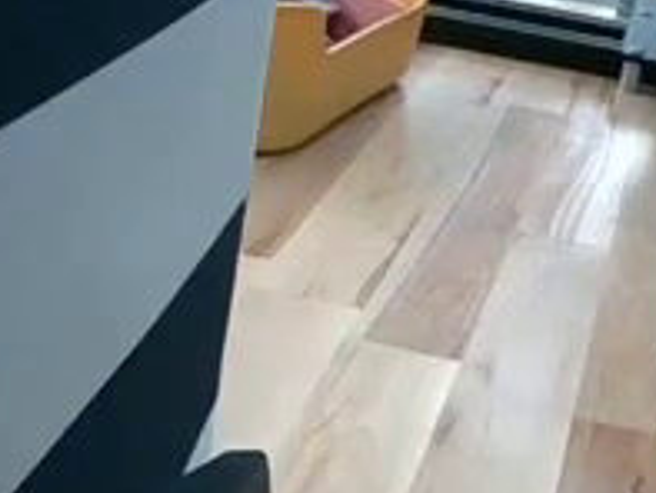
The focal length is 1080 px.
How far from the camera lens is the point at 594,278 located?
479 mm

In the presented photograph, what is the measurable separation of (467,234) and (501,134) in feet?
0.492

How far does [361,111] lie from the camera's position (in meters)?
0.657

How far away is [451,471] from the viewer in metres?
0.345

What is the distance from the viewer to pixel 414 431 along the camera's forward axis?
36.5cm

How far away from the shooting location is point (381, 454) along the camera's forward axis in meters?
0.352

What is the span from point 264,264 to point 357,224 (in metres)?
0.062

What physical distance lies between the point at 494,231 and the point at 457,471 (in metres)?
0.192

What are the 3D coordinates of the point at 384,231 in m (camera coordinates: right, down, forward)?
(0.028, -0.007, 0.506)

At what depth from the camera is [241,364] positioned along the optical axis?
396mm

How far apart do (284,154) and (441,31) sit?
0.906ft

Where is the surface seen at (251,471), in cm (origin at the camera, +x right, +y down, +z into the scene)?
(-0.7, 2.1, 10.1)

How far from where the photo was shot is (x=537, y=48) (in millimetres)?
793

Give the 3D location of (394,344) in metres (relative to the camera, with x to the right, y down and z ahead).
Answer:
(0.027, 0.038, 0.415)

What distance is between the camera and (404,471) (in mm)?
344

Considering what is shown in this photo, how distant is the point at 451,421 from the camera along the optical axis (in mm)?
370
